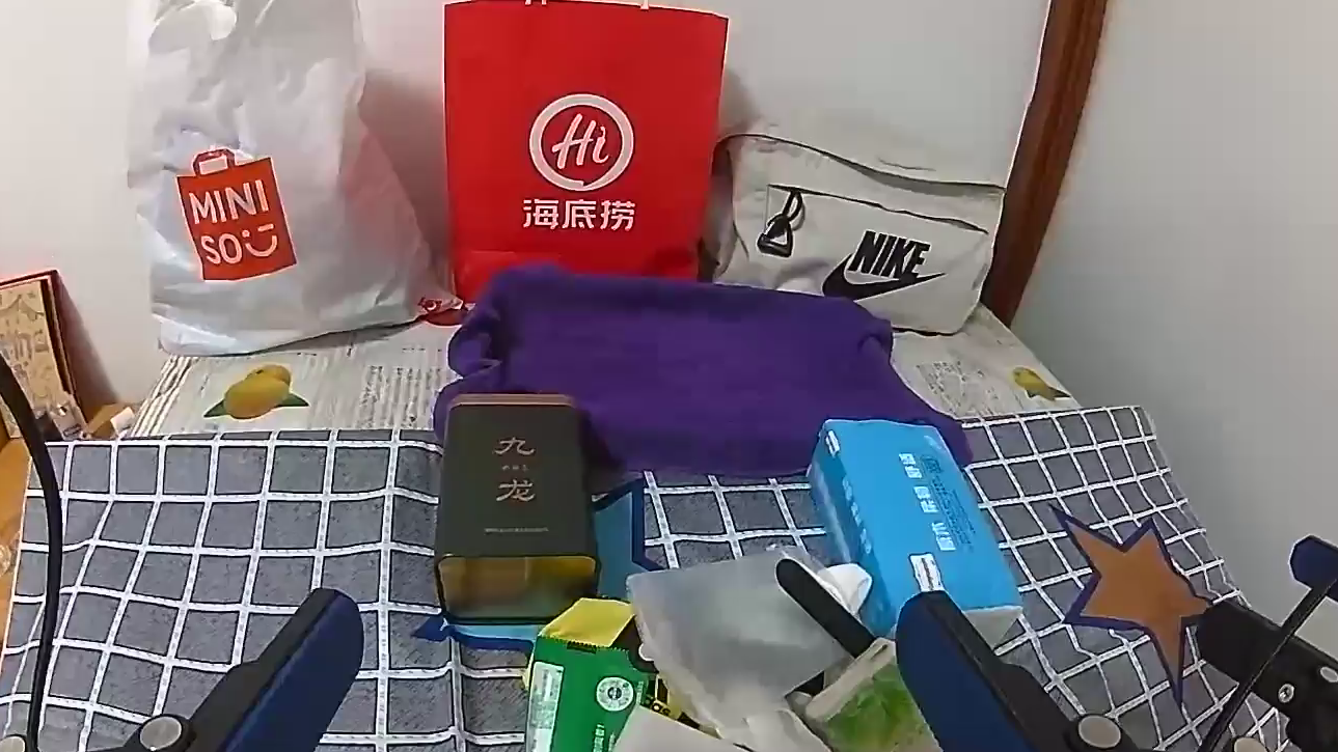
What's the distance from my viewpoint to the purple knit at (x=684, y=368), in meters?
I'd say 0.522 m.
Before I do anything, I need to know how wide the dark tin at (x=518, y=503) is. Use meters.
It measures about 0.078 m.
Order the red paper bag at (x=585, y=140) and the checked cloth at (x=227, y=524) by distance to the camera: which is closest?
It's the checked cloth.
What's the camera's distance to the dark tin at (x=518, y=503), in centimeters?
Roughly 31.3 cm.
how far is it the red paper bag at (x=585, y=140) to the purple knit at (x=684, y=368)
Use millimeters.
Somewhere around 208 mm.
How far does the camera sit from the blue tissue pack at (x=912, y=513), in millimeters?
Roughly 337 mm.
